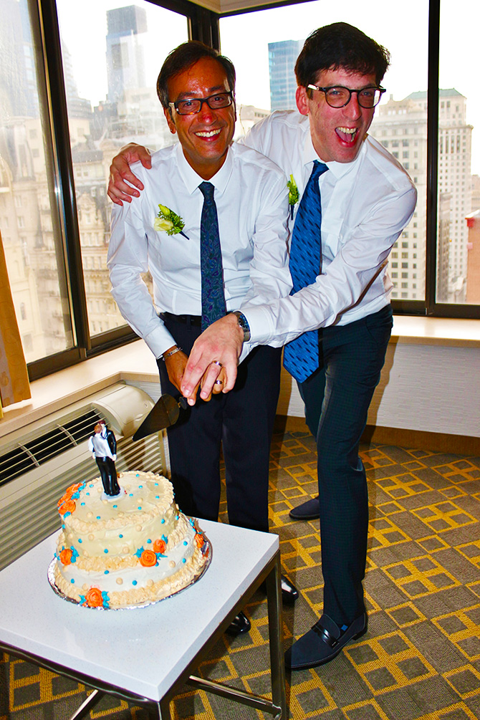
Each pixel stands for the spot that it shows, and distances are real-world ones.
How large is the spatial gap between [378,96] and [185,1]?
2.47m

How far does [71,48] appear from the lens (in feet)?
9.50

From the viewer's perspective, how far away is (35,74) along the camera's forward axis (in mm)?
2715

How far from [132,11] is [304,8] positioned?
975 millimetres

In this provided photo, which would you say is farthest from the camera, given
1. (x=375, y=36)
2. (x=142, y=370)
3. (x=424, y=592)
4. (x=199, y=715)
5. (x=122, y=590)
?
(x=375, y=36)

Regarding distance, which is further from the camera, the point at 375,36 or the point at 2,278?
the point at 375,36

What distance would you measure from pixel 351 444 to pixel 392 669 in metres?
0.66

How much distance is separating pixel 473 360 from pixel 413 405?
1.22ft

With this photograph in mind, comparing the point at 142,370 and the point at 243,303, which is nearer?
the point at 243,303

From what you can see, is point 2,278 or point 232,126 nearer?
point 232,126

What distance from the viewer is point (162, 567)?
3.94ft

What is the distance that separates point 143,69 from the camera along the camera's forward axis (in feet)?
11.3

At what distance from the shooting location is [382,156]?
1790 millimetres

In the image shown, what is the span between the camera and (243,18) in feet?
12.3

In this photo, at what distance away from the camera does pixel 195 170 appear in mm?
1817

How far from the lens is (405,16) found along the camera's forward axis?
332 centimetres

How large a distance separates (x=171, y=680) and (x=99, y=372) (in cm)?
200

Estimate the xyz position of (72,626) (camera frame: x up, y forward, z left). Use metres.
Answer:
(-0.49, 1.16, 0.31)

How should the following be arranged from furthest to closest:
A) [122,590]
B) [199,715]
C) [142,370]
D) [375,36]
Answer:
[375,36], [142,370], [199,715], [122,590]

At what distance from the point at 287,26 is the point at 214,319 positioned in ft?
8.51

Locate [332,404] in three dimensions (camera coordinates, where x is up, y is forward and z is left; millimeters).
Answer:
(-125, 1779, -261)

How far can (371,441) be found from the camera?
3.45 meters

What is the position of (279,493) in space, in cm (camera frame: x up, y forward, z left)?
(-61, 289, -18)
